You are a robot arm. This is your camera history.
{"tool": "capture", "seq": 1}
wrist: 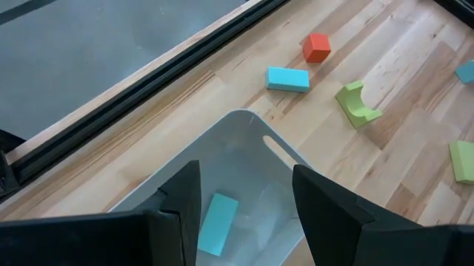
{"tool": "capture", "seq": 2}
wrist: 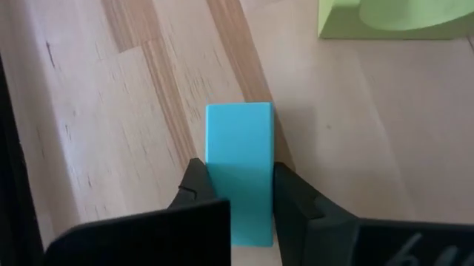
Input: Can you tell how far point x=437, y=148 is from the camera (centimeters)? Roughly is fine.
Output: Around 10 cm.
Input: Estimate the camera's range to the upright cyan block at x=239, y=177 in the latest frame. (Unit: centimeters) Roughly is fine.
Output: Around 10 cm.
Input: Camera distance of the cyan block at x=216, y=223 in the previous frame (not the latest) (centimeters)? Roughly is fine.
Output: Around 26 cm.
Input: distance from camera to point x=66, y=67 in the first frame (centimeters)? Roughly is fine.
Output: Around 124 cm.
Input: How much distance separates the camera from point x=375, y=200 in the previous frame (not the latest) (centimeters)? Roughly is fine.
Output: Around 32 cm.
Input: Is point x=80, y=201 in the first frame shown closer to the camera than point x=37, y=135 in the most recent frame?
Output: No.
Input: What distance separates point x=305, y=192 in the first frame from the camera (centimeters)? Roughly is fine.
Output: Around 9 cm.
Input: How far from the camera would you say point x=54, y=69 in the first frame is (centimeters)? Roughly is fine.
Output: Around 122 cm.
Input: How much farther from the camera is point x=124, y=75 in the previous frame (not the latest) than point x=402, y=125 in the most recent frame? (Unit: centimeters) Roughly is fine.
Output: 116 cm.
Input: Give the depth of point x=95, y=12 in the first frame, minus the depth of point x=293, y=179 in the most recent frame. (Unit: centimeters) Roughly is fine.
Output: 130 cm.
